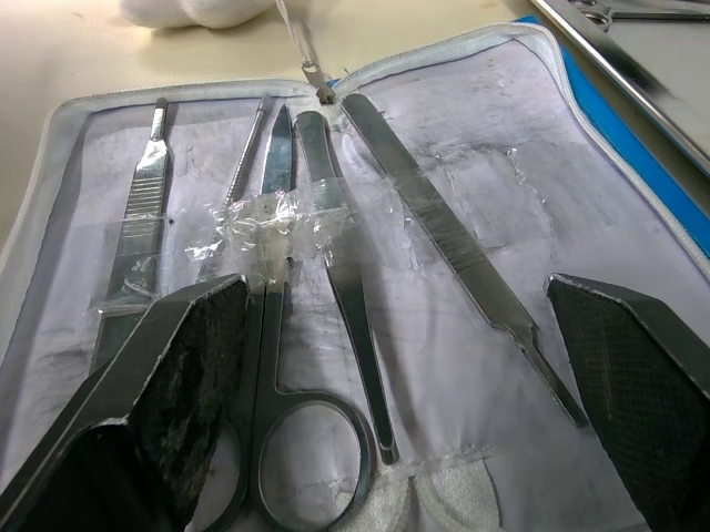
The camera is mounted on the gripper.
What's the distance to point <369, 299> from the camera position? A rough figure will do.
10 centimeters
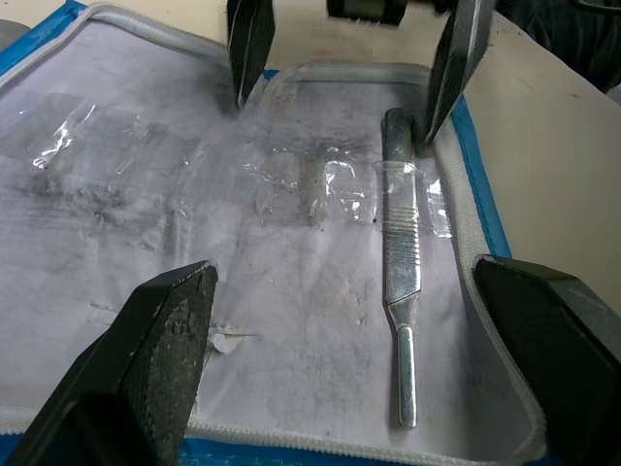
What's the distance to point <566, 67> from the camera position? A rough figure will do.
20 centimeters
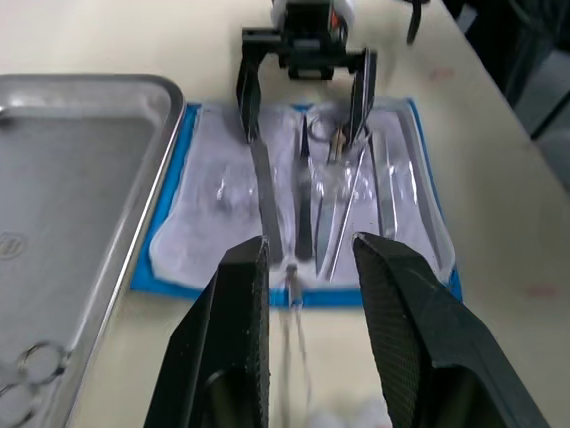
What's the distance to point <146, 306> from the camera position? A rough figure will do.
22 centimeters
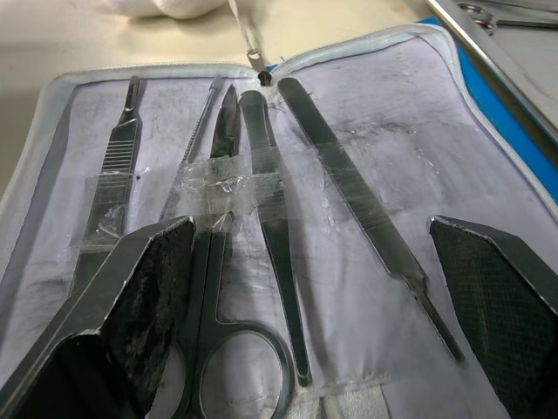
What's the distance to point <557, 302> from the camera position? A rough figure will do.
6 centimeters
